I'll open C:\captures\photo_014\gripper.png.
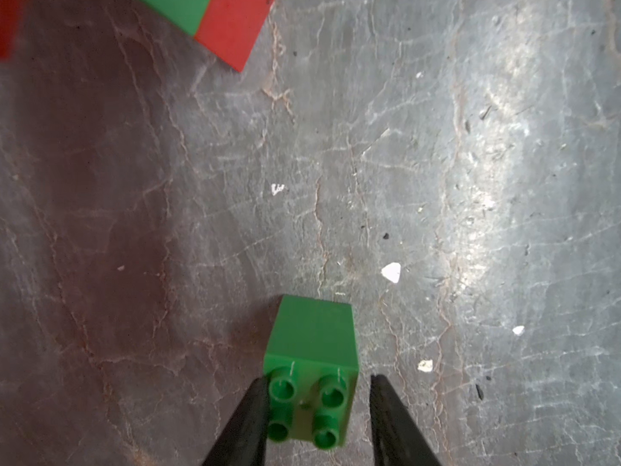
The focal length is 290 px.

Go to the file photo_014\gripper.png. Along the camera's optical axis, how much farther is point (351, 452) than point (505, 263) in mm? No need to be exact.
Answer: 33 mm
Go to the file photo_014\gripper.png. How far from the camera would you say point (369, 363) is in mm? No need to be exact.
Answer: 137 mm
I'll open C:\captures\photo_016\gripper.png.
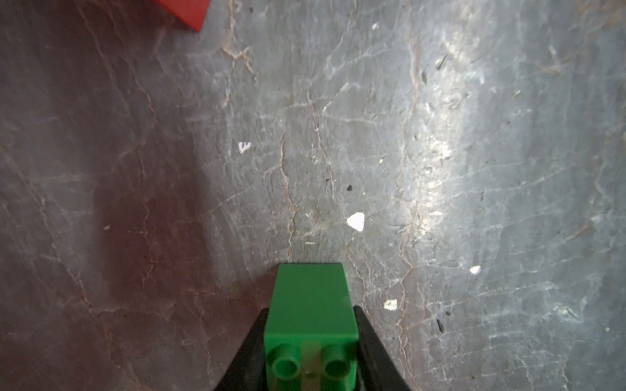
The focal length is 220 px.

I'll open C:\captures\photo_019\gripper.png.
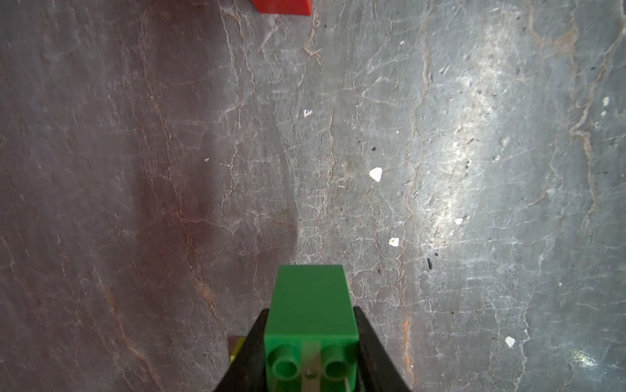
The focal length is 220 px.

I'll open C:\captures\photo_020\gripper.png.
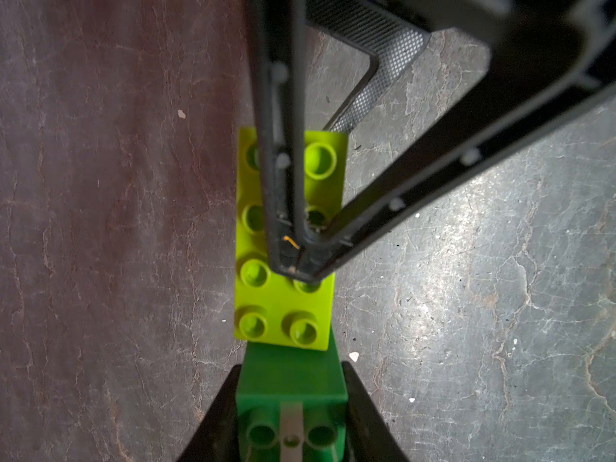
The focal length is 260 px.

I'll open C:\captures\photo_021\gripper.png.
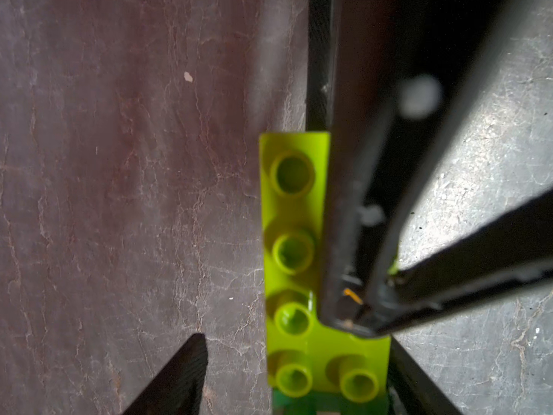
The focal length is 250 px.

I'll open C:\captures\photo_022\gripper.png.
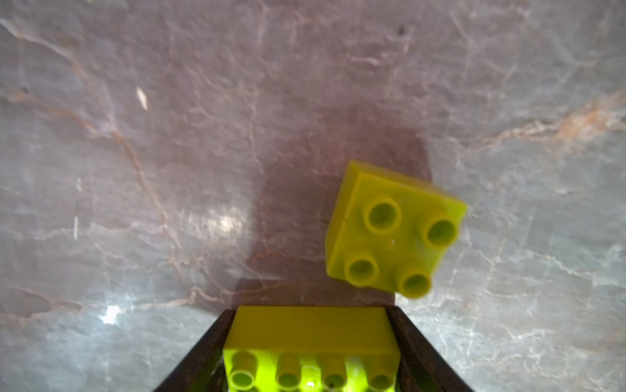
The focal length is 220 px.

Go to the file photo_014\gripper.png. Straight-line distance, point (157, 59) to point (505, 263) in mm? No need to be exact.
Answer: 158 mm
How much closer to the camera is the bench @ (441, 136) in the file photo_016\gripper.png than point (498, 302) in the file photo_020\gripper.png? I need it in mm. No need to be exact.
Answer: 126 mm
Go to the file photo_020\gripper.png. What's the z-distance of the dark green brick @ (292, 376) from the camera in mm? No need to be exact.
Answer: 77 mm
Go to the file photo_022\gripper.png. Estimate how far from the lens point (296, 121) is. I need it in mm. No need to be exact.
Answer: 72 mm
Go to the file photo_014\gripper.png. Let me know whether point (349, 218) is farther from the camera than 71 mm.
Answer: yep
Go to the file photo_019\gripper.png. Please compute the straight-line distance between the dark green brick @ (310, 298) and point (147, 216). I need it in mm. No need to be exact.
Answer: 164 mm
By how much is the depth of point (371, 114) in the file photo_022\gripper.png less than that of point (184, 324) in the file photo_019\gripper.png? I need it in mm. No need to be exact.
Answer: 132 mm
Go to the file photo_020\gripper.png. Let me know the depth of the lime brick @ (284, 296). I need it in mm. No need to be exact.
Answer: 81 mm
